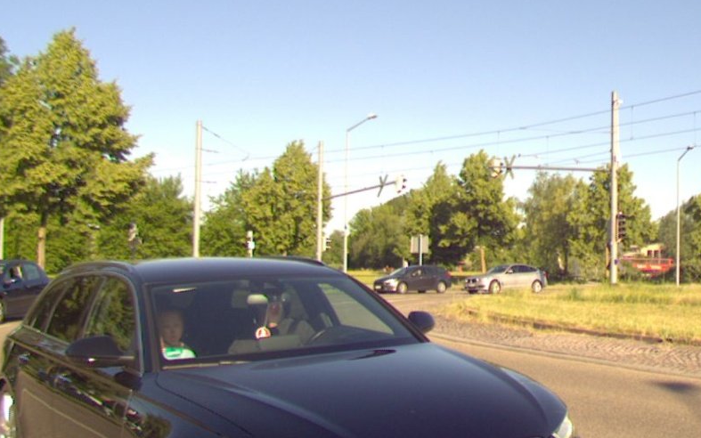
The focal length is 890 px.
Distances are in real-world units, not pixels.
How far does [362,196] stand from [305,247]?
15080 millimetres

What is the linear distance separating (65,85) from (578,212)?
36.6 meters

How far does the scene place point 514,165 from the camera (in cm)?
4246

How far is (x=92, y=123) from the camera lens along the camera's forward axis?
41534 mm

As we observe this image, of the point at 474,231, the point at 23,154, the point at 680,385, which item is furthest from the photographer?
the point at 474,231

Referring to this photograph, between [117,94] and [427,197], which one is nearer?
[117,94]

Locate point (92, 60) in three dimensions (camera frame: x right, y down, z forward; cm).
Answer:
(-1137, -700, 4353)

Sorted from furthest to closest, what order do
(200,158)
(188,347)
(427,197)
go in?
(427,197)
(200,158)
(188,347)

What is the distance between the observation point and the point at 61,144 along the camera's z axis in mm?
43885

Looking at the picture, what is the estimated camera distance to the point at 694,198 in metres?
64.0

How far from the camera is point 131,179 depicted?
41.7 metres

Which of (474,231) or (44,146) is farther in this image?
(474,231)

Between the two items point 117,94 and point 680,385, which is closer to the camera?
point 680,385

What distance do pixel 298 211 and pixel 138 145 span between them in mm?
20200

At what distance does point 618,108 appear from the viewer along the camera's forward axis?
37780 mm

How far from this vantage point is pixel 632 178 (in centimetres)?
6429

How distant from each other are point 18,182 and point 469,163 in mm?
30845

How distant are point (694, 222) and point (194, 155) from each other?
37869 millimetres

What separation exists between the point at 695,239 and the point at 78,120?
44012 millimetres

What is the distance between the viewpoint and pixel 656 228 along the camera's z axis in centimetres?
6427

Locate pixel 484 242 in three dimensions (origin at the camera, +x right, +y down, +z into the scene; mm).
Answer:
(9486, 1641, 61604)

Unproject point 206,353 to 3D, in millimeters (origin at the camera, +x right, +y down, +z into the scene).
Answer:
(-902, 852, 6056)

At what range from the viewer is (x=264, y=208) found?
63.4m
